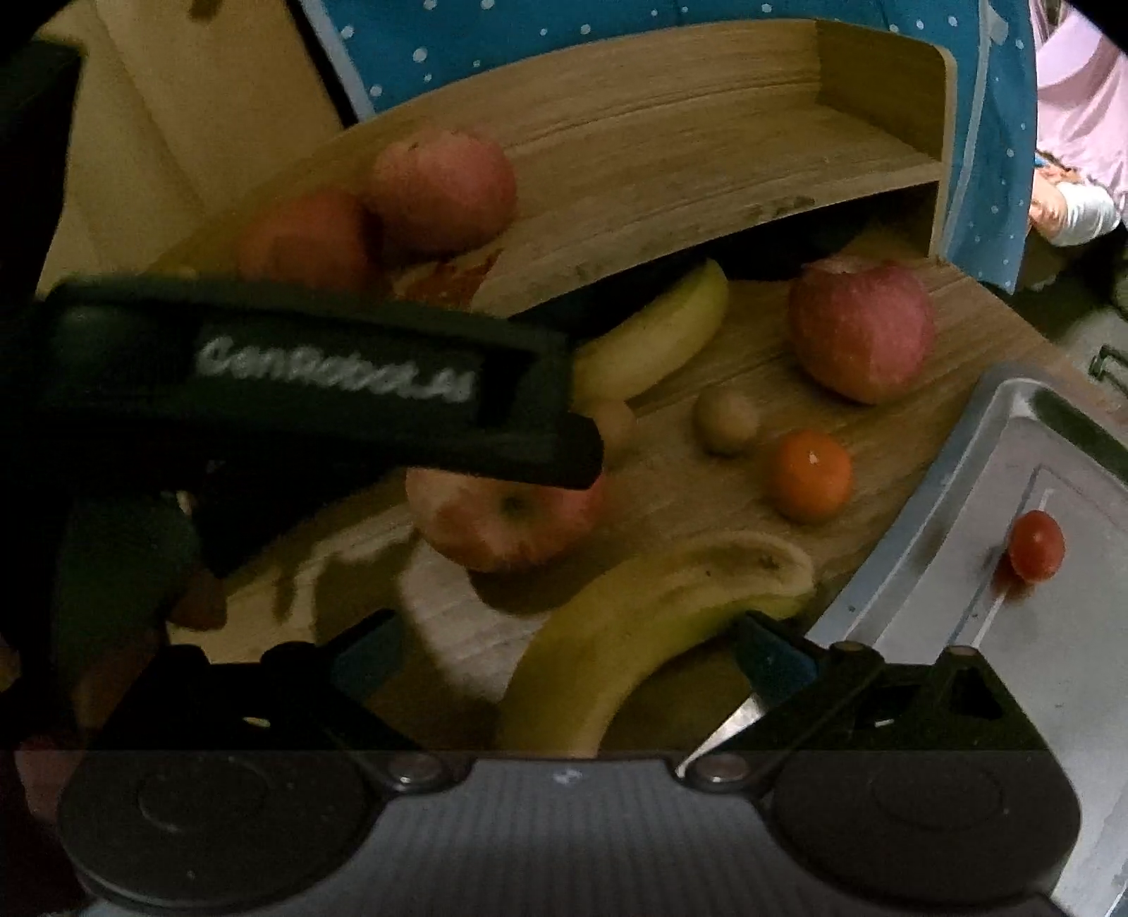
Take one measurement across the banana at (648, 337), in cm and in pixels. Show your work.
Physical size ≈ 3.0 cm
Edge pixels: (633, 315), (672, 372)
Size in pixels = √((672 - 633)² + (372 - 315)²) = 69 px
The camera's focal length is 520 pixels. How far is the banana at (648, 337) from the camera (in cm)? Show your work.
Distance from the camera = focal length × physical size / size in pixels = 520 × 3.0 / 69 = 22.6 cm
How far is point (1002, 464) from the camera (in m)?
0.16
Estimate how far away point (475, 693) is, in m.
0.17
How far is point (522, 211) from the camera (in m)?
0.22
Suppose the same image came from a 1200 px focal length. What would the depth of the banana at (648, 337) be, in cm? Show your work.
Distance from the camera = focal length × physical size / size in pixels = 1200 × 3.0 / 69 = 52.2 cm
